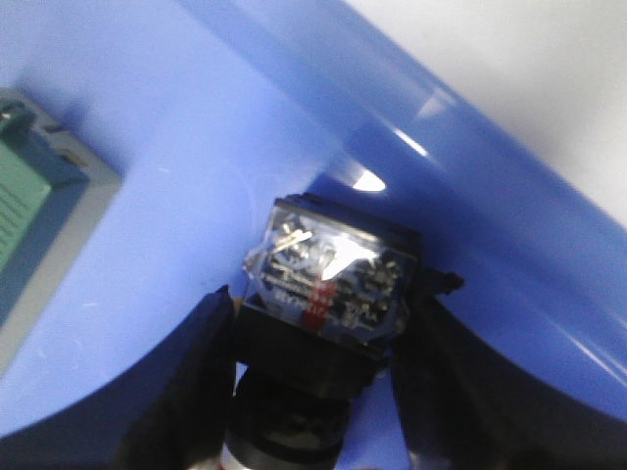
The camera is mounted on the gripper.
Between the blue tray at (x=147, y=117) and the green block at (x=29, y=196), how far is it?
1) 6.7 centimetres 2) 3.8 centimetres
Answer:
2
Estimate how far from the lens the blue tray at (x=147, y=117) is.
1) 13.9 centimetres 2) 6.0 centimetres 3) 9.2 centimetres 4) 21.2 centimetres
Answer:
1
Give me the direct distance from the button at (x=327, y=284) to the surface at (x=243, y=417).
1) 1.8 centimetres 2) 0.9 centimetres 3) 3.5 centimetres
Answer:
3
between the button at (x=327, y=284) and the surface at (x=149, y=264) which is further from camera
1) the button at (x=327, y=284) 2) the surface at (x=149, y=264)
Answer:
2
From where this photo was taken, how far away is the green block at (x=29, y=196)?
1) 23.5 centimetres 2) 11.8 centimetres 3) 46.6 centimetres
Answer:
2
